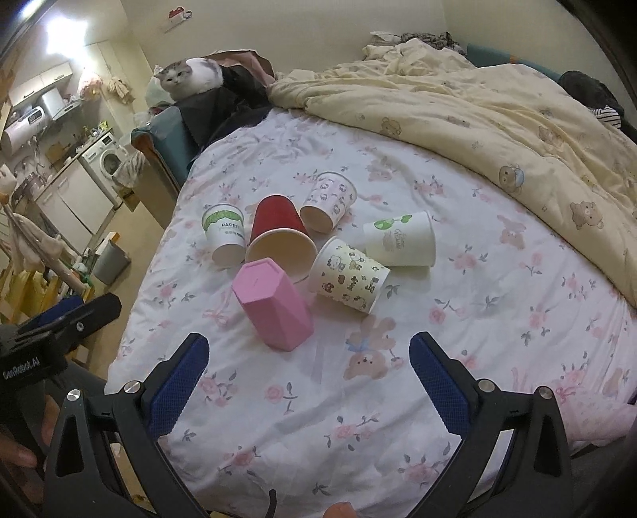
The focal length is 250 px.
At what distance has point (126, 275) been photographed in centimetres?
125.4

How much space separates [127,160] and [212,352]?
917mm

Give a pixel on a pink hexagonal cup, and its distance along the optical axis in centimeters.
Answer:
(274, 307), 21.1 centimeters

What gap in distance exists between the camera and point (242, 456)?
0.586ft

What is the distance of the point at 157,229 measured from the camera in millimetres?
1449

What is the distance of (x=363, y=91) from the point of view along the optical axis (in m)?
0.53

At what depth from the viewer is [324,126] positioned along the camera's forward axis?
603 millimetres

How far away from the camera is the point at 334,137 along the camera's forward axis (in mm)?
551

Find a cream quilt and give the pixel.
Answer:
[497,111]

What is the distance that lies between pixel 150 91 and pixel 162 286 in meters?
1.16

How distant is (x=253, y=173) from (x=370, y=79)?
0.52 metres

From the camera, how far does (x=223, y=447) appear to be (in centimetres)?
18.8

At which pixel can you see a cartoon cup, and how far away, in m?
(348, 277), 0.240 m

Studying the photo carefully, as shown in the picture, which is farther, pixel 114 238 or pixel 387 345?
pixel 114 238

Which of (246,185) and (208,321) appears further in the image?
(246,185)

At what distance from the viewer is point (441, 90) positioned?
536 millimetres

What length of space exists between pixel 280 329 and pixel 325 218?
16.7 cm

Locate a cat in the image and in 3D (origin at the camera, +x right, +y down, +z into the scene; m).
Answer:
(189, 77), at (-0.426, -0.666, 0.603)

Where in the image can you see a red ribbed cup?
(278, 235)

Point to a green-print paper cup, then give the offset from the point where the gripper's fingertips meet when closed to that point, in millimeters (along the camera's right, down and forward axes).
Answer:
(225, 235), offset (-119, -78, 202)

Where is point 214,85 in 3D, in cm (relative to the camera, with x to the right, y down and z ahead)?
(-38.0, -71.9, 73.5)

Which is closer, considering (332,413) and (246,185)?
(332,413)

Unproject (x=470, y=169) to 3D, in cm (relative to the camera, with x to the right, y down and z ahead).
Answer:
(30.0, -17.8, 35.9)
